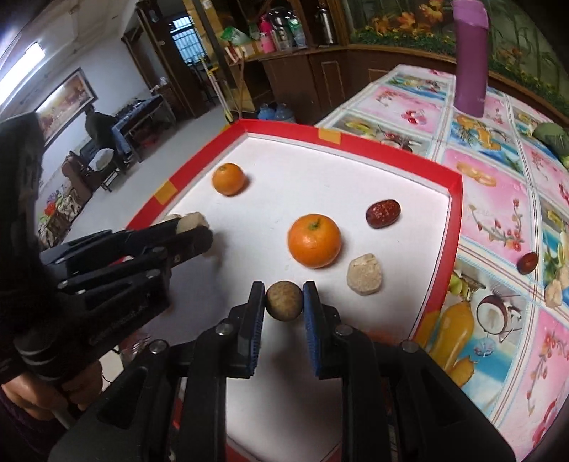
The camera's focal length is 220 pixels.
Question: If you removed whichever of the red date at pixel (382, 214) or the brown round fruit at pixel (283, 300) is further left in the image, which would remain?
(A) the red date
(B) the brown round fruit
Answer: A

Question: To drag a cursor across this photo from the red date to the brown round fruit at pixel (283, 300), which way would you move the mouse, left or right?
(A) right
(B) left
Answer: B

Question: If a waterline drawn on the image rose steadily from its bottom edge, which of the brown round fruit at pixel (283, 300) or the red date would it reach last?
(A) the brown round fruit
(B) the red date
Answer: B

